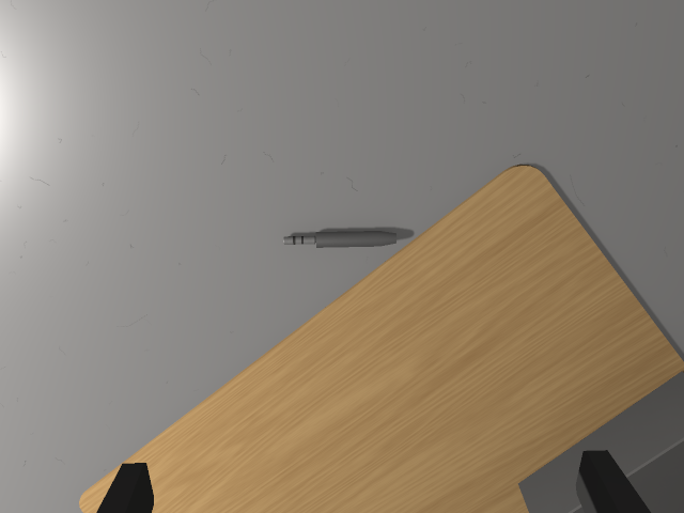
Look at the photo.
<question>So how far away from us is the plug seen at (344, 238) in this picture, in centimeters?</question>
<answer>Depth: 26.4 centimeters.</answer>
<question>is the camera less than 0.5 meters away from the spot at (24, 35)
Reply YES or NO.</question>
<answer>YES</answer>
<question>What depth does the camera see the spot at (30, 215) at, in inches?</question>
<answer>Approximately 10.2 inches.</answer>
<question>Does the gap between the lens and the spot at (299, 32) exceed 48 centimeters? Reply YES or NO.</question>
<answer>NO</answer>
